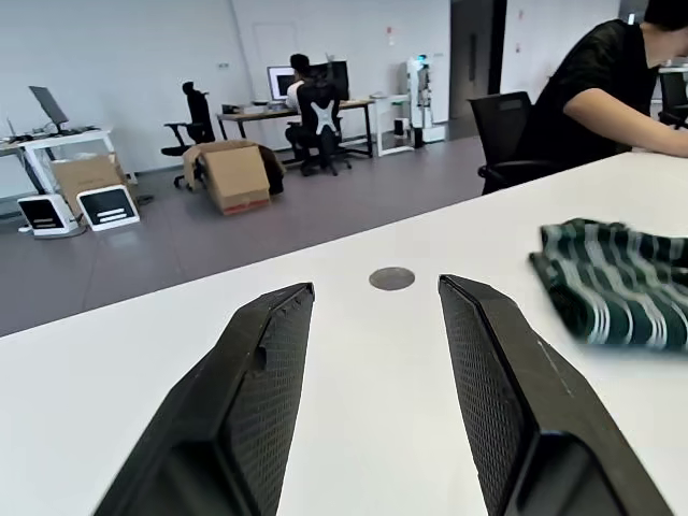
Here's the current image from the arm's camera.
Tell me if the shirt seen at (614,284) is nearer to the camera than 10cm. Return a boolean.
false

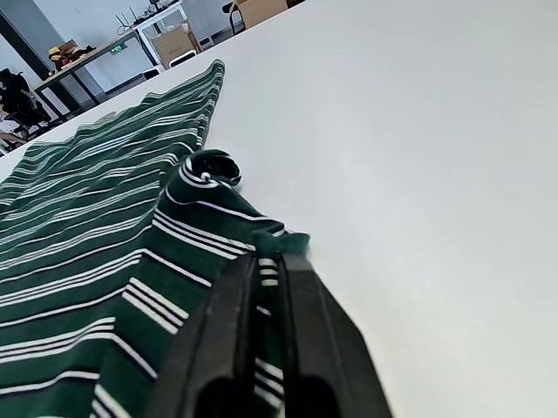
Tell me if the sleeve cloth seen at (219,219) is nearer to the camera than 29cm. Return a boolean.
true

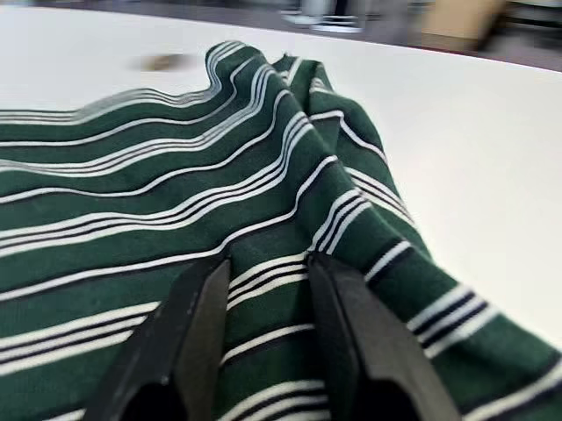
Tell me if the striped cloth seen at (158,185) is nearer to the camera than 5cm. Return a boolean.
false

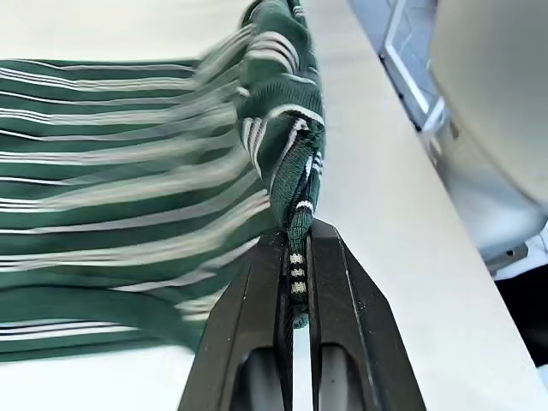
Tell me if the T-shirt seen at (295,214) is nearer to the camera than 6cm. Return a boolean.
false

